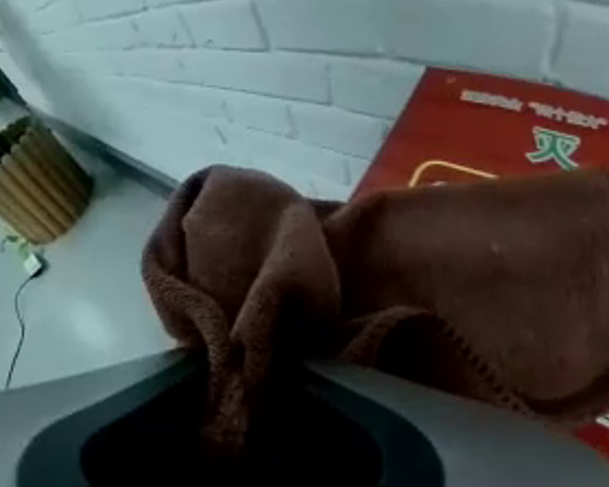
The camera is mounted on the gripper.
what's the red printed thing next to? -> It's next to the white brick wall.
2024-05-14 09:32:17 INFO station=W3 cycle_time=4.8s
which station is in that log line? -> Station W3
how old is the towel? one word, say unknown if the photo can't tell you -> Unknown
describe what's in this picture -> A gripper holds a brown cloth in front of a white brick wall, with a red printed item behind it and a round slatted wooden-looking container on the left.
Could you estimate how far the surface at x=22, y=180 is from the camera? -> It's 0.835 m away.
which is nearer, the surface at x=337, y=62 or the surface at x=217, y=252 -> It looks like the surface at x=217, y=252 is nearer.
Quick one: the surface at x=70, y=269 or the brown cloth at x=468, y=280, which is farther out from the camera? -> My answer is the surface at x=70, y=269.
Next, the distance between the brown cloth at x=468, y=280 and the surface at x=217, y=252. -> roughly 0.089 m
